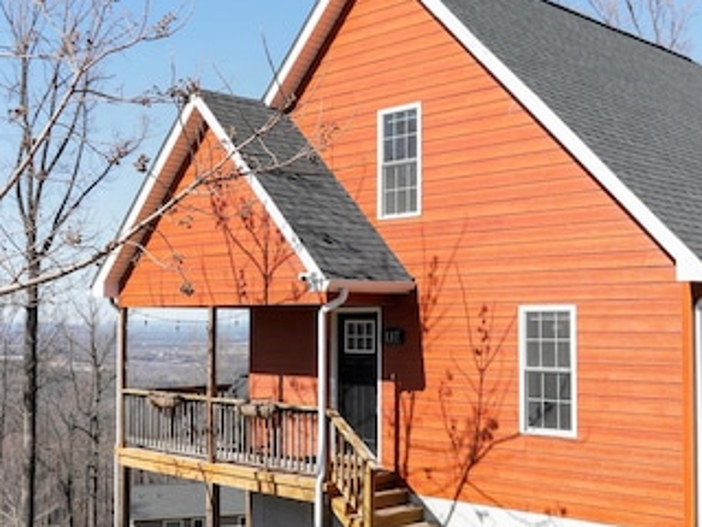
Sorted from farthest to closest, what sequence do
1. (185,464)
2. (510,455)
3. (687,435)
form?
(185,464)
(510,455)
(687,435)

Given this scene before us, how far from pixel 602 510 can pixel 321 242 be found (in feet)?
16.3

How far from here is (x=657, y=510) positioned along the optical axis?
31.0 feet

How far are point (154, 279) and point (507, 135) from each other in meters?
6.41

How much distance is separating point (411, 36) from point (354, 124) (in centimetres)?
165

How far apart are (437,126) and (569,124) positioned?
220 cm

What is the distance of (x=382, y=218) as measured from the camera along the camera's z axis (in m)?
12.8

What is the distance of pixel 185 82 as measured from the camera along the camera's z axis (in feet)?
32.5

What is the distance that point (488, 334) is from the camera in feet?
37.0

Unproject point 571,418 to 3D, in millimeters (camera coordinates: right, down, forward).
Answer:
(2739, 1914, 10280)

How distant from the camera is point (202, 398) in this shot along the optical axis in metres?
13.1

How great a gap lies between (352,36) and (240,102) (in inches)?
81.5

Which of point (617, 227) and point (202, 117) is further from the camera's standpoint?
point (202, 117)

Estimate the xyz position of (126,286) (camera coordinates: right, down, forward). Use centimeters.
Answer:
(-384, 40, 1482)

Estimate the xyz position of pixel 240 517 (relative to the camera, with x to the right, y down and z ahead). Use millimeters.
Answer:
(-5107, 11798, 39506)

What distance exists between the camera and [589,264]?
403 inches

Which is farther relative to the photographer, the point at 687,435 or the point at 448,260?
the point at 448,260

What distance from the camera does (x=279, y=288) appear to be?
11725 mm

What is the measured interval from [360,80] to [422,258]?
310cm

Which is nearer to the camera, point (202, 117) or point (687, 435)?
point (687, 435)

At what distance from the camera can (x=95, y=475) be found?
41.8m

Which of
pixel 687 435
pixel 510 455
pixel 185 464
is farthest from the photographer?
pixel 185 464

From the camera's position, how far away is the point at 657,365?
9.50m
